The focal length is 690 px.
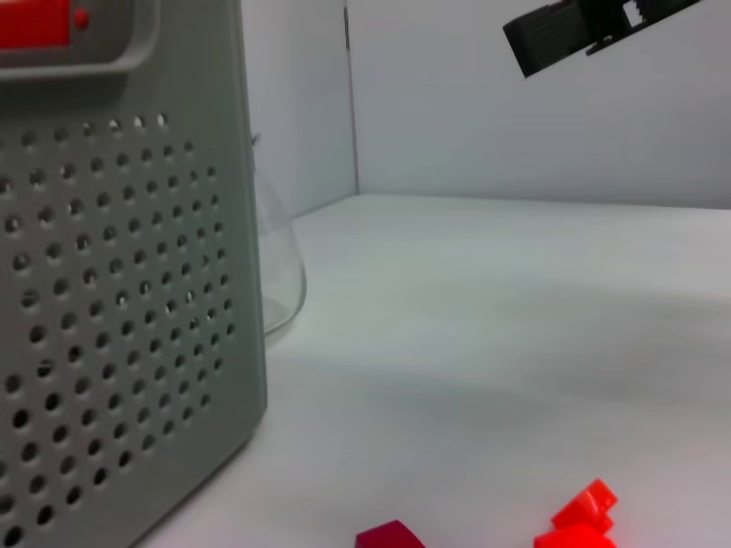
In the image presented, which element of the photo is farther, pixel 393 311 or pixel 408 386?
pixel 393 311

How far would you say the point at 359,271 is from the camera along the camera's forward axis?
0.534m

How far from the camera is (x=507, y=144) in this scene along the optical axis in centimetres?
74.3

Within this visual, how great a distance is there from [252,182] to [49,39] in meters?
0.151

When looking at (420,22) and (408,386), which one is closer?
(408,386)

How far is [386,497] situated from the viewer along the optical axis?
0.260 m

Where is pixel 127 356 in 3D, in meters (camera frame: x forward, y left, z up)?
(0.220, 0.073, -0.025)

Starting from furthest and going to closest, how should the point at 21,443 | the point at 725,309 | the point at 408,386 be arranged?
the point at 725,309 → the point at 408,386 → the point at 21,443

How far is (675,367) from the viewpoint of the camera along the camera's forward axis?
0.348 meters

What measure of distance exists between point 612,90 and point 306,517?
574 millimetres

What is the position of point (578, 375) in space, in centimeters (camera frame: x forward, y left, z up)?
(34.5, -10.8, -4.8)

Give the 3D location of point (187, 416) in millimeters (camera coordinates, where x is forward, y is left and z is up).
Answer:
(250, 61, -49)

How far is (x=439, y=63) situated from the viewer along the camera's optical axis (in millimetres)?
749

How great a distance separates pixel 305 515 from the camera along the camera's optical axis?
0.253 meters

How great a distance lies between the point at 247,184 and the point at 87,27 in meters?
0.132

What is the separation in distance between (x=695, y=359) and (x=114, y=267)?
0.286m

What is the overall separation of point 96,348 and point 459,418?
0.166m

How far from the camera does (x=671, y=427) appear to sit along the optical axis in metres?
0.296

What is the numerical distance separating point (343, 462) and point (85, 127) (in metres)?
0.162

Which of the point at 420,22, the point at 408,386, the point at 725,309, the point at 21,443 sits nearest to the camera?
the point at 21,443

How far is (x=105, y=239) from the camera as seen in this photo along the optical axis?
0.209 meters

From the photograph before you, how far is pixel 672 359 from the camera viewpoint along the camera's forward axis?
35.7cm

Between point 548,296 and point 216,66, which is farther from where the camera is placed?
point 548,296
